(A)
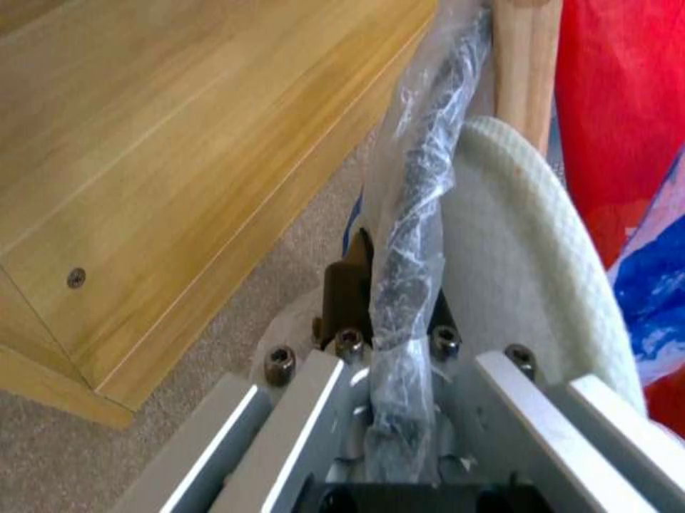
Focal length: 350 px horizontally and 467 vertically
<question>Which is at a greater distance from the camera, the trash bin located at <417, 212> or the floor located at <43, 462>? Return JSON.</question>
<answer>{"estimate": "floor"}</answer>
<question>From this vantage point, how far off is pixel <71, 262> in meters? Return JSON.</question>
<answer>{"estimate_m": 0.282}</answer>
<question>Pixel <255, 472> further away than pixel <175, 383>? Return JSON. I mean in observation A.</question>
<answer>{"estimate": false}</answer>
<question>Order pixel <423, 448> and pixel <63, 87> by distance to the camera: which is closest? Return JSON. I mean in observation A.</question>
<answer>{"estimate": "pixel <423, 448>"}</answer>
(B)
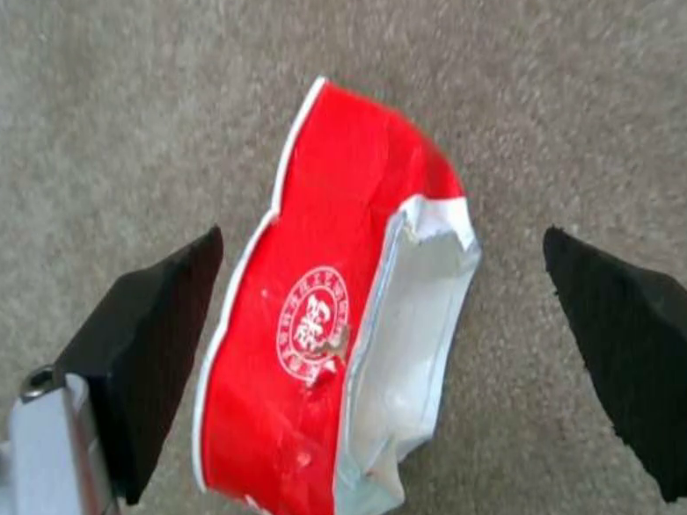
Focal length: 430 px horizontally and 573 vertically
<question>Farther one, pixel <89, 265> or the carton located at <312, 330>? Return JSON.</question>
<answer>{"estimate": "pixel <89, 265>"}</answer>
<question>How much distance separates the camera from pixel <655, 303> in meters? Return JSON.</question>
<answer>{"estimate_m": 0.088}</answer>
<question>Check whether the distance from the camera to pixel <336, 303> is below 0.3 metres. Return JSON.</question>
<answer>{"estimate": true}</answer>
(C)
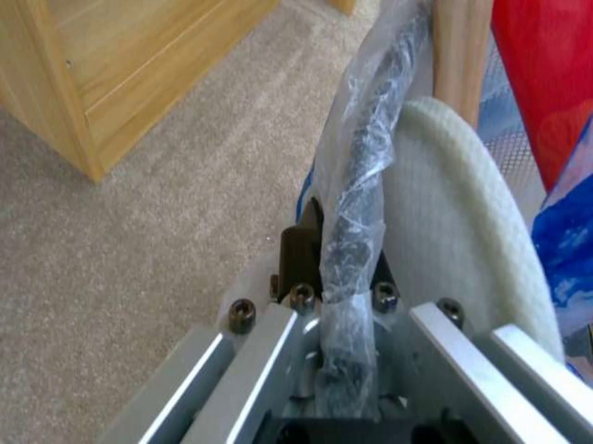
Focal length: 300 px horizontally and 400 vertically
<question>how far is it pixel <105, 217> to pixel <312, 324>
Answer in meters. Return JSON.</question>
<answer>{"estimate_m": 0.412}</answer>
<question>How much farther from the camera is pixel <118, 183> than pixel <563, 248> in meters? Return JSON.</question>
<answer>{"estimate_m": 0.329}</answer>
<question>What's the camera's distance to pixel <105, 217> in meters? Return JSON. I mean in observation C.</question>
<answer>{"estimate_m": 0.412}</answer>
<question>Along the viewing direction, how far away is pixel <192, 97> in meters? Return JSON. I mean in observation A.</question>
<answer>{"estimate_m": 0.361}</answer>
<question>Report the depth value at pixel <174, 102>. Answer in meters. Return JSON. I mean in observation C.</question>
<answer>{"estimate_m": 0.522}</answer>
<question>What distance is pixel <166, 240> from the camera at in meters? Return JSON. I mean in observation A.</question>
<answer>{"estimate_m": 0.304}</answer>
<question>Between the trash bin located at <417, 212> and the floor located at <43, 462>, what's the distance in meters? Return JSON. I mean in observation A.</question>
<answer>{"estimate_m": 0.385}</answer>
